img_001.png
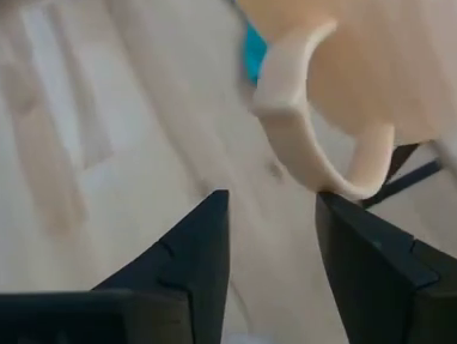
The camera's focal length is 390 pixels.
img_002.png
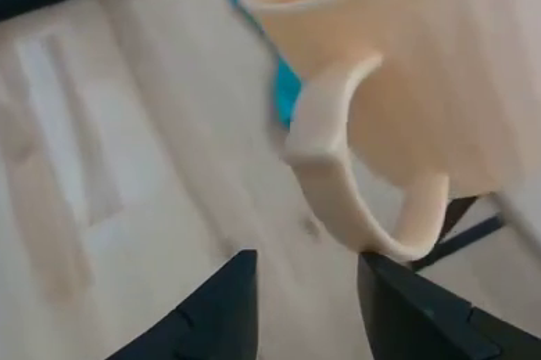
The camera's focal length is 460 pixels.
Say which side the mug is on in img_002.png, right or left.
right
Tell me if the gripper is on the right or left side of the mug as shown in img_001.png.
left
